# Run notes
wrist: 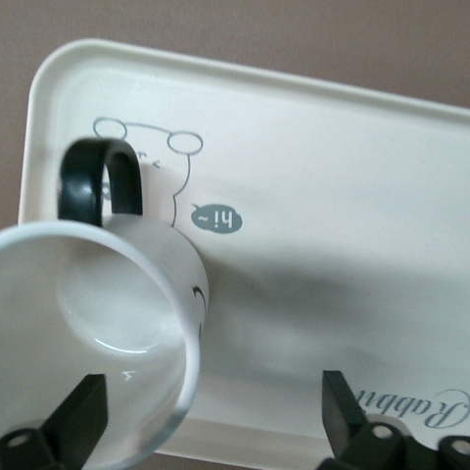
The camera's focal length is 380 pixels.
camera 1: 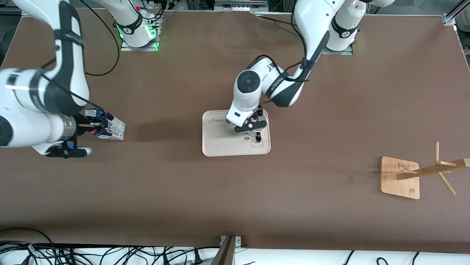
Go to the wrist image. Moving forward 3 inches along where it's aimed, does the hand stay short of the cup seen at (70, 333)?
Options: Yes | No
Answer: No
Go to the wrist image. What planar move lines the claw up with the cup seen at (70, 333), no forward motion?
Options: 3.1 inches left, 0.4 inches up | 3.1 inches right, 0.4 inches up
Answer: 3.1 inches left, 0.4 inches up
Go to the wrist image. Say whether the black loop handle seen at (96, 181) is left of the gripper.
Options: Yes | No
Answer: Yes
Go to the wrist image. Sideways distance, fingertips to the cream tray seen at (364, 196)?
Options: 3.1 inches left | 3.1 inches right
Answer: 3.1 inches right
